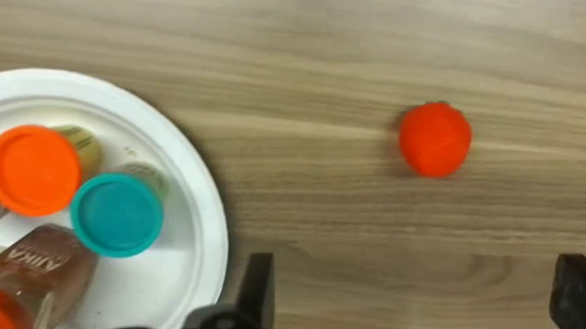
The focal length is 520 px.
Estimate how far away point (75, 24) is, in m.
0.32
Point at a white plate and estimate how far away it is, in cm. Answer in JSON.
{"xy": [214, 225], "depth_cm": 34.1}
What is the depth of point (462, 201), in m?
0.36
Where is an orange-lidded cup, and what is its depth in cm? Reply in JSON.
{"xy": [33, 171], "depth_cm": 29.3}
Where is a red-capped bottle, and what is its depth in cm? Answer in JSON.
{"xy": [18, 297], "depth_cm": 27.2}
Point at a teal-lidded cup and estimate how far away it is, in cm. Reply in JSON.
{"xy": [116, 216], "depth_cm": 30.1}
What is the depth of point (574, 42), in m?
0.33
